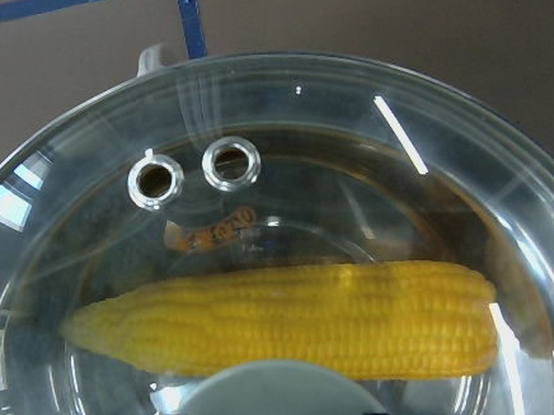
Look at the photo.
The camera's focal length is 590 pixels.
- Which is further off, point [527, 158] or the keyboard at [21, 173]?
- No keyboard in view, so I can't say.
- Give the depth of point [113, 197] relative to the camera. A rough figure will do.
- 22 centimetres
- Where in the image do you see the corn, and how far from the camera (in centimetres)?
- [291, 319], 23 centimetres
